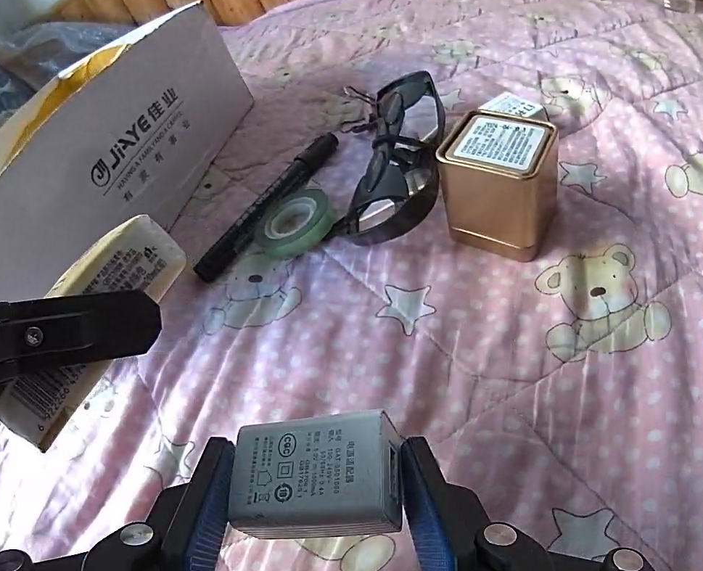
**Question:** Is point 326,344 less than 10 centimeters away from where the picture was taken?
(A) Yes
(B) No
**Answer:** B

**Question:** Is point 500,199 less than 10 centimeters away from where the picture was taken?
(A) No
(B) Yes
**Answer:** A

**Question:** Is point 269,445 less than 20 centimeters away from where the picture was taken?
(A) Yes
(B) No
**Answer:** A

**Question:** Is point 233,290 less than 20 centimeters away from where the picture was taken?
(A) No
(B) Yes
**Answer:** A

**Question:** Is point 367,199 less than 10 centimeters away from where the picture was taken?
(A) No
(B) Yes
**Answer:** A

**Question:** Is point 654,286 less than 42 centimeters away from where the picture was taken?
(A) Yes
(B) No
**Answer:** A

